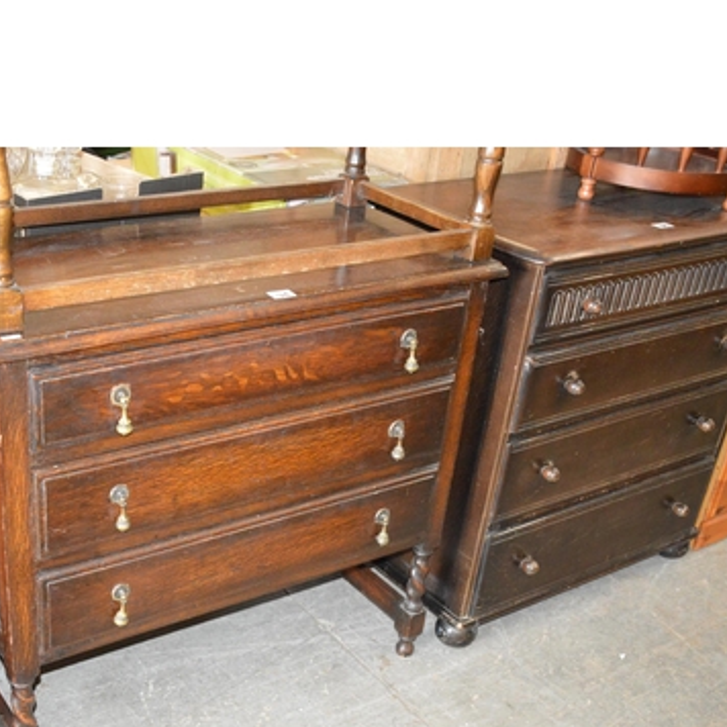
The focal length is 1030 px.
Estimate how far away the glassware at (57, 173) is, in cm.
270.9
